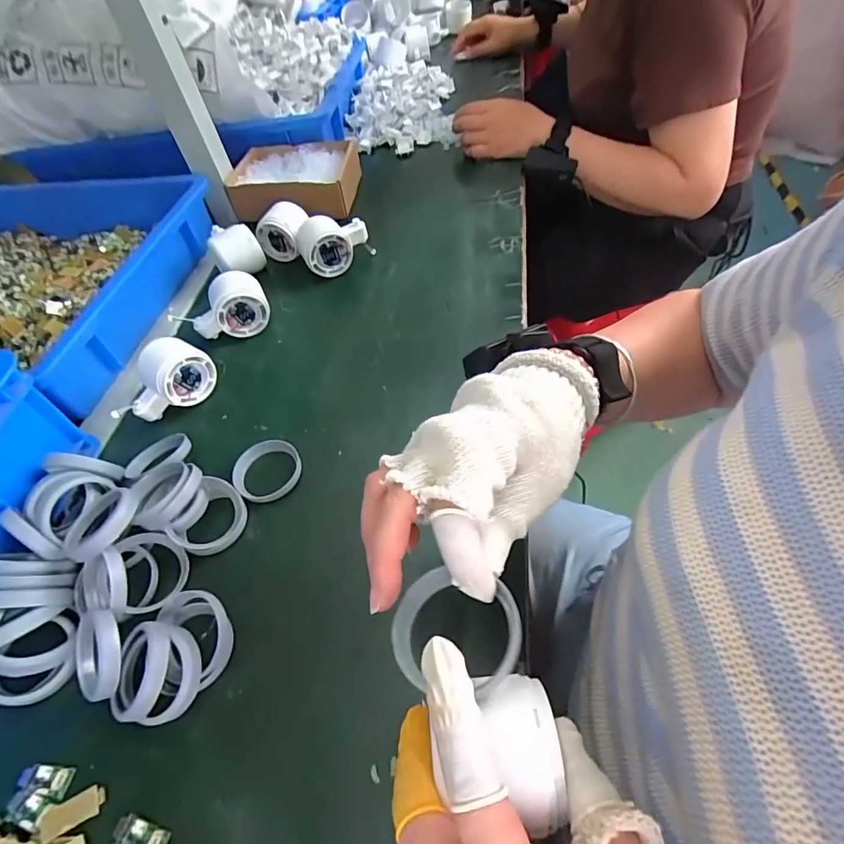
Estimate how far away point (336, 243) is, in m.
0.56
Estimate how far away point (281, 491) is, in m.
0.41
